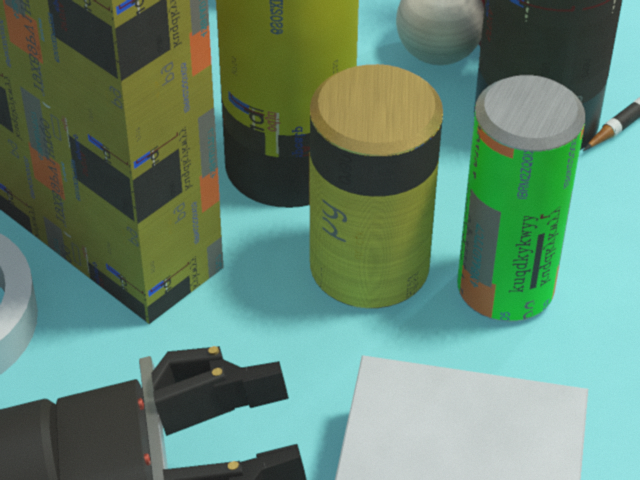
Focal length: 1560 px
Operator: Distance of the can at column 373, row 184 from the lens? Use a full sentence.
Robot: The can at column 373, row 184 has a depth from the camera of 30 inches.
Operator: Distance of the spot at pixel column 157, row 222 from the lens? Use a full sentence.
Robot: The spot at pixel column 157, row 222 has a depth from the camera of 31 inches.
Operator: Distance of the spot at pixel column 361, row 59 from the lens? Use a full sentence.
Robot: The spot at pixel column 361, row 59 has a depth from the camera of 39 inches.
Operator: Distance of the spot at pixel column 99, row 121 from the lens? Use a full sentence.
Robot: The spot at pixel column 99, row 121 has a depth from the camera of 29 inches.
Operator: Distance of the spot at pixel column 250, row 66 from the lens? Use a full sentence.
Robot: The spot at pixel column 250, row 66 has a depth from the camera of 32 inches.
Operator: Distance of the spot at pixel column 526, row 254 from the lens? Use a full sentence.
Robot: The spot at pixel column 526, row 254 has a depth from the camera of 31 inches.
